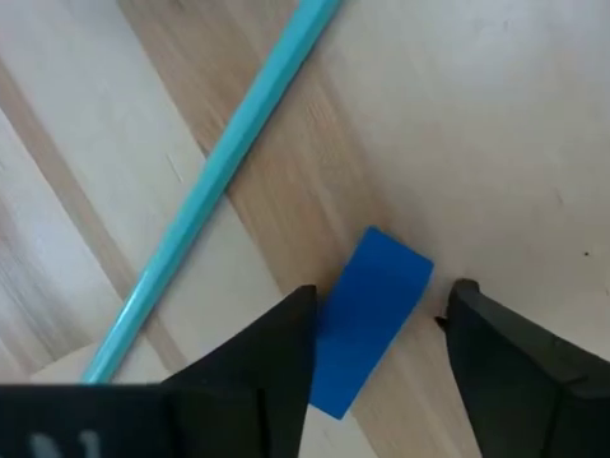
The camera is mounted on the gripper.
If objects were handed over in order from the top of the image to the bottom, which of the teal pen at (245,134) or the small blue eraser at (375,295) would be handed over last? the small blue eraser
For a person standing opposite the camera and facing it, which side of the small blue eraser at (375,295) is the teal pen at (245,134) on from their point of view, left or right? right
